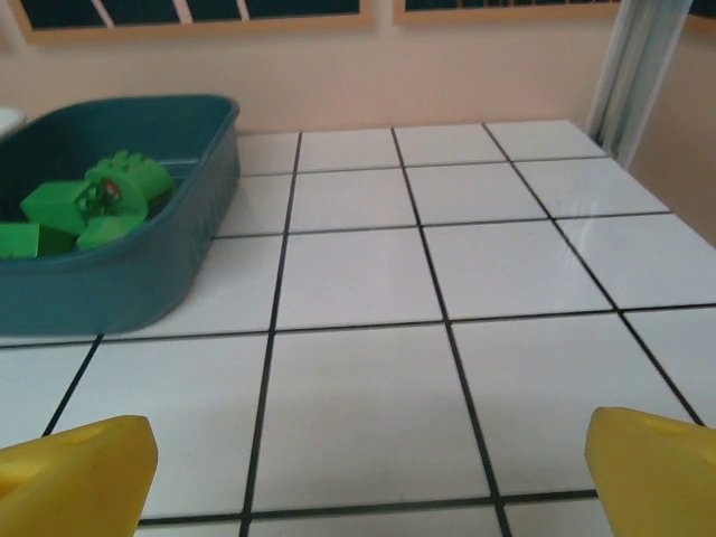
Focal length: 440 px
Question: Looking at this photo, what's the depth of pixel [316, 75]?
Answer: 44.7 cm.

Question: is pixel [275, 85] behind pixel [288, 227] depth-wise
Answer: Yes.

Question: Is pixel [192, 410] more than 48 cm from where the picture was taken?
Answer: No.

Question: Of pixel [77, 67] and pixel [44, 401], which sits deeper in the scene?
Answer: Pixel [77, 67].

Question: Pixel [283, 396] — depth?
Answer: 21.7 cm.

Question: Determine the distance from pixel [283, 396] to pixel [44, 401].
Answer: 12.1 cm.

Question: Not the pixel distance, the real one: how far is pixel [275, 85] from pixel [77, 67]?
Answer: 19.3 cm.

